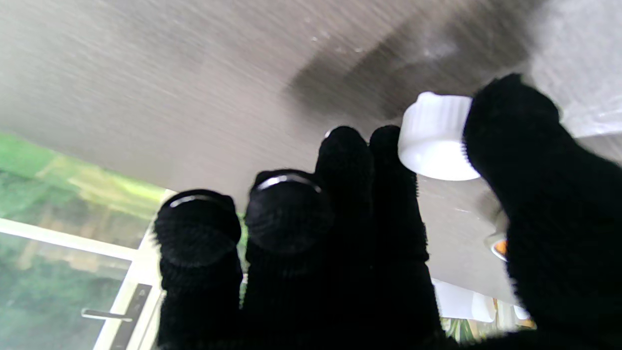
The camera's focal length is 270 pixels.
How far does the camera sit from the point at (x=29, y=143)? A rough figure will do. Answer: 0.31 meters
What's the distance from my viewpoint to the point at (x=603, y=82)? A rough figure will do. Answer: 0.07 meters
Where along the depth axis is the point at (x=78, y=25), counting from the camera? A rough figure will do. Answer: 0.10 meters
